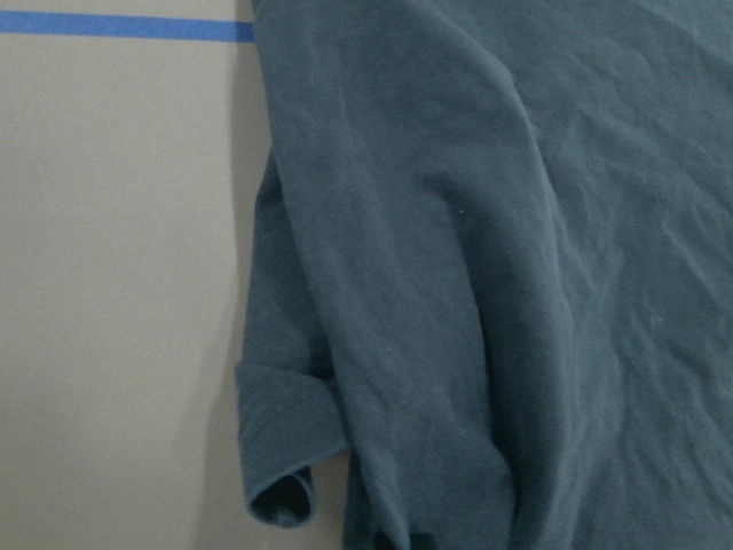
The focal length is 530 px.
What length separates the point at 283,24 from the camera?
21.0 centimetres

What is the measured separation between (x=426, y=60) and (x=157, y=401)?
0.160 m

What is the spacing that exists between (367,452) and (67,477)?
0.092m

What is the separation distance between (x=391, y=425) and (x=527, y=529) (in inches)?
2.26

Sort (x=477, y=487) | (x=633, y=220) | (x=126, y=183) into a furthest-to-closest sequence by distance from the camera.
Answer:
(x=633, y=220)
(x=126, y=183)
(x=477, y=487)

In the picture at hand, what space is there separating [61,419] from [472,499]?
0.434ft

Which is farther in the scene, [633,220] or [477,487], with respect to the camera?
[633,220]

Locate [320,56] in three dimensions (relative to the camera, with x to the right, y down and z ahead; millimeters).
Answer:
(-18, -86, 207)

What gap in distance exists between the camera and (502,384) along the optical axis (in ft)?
0.593

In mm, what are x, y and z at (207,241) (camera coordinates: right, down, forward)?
(-58, -13, 193)

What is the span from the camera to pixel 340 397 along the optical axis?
6.44 inches

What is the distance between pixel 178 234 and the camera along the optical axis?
0.192 m

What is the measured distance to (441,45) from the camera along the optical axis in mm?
211

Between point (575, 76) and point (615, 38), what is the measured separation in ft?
0.118

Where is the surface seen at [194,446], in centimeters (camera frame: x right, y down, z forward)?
(-5.6, 5.5, 17.3)

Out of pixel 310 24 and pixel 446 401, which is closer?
pixel 446 401

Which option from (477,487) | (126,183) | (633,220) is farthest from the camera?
(633,220)

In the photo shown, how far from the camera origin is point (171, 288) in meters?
0.186

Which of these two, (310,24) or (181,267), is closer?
(181,267)

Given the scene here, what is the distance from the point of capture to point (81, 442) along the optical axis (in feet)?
0.545

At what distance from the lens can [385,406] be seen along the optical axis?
16.4 centimetres

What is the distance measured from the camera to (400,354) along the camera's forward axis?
0.170m

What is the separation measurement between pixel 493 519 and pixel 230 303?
11.4 cm
